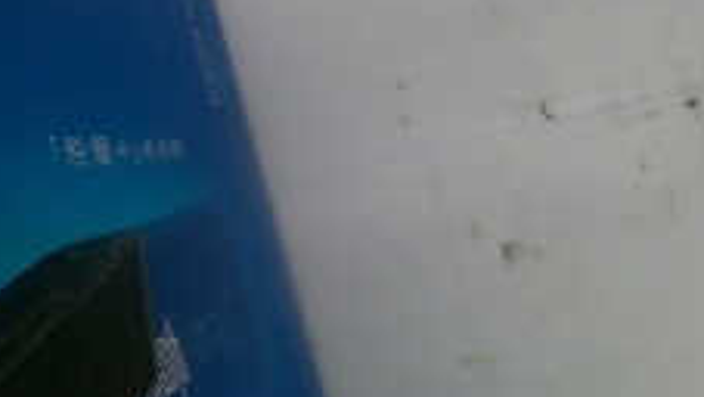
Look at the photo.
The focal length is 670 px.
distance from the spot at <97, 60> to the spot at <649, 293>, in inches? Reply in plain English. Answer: roughly 7 inches
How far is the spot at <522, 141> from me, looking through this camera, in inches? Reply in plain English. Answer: Its depth is about 9 inches.
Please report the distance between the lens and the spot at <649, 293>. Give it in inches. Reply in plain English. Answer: Roughly 9 inches.
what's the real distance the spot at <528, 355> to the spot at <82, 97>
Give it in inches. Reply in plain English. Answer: Estimated: 7 inches.
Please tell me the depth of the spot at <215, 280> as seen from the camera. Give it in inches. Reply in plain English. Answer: It's about 7 inches away.
